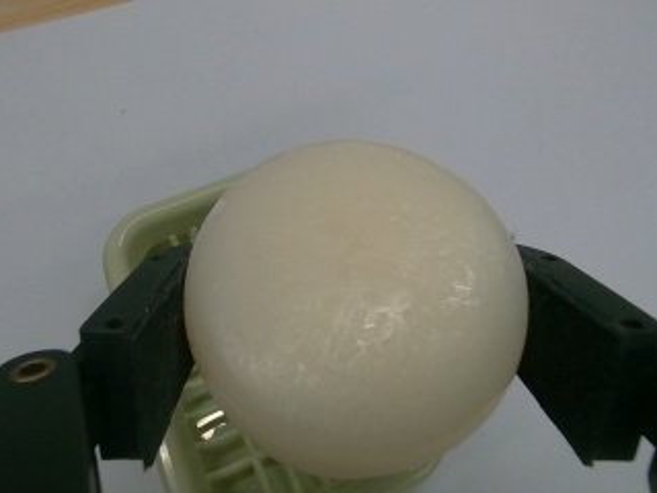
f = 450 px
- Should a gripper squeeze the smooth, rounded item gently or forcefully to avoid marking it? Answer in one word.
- Gently
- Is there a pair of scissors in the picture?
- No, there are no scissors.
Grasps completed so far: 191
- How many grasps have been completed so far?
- 191 grasps
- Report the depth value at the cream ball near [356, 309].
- 7.0 centimeters.
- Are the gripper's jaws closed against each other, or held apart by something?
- The jaws are held apart by the rounded cream object between them.
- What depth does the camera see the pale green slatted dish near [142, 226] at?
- 16.1 centimeters.
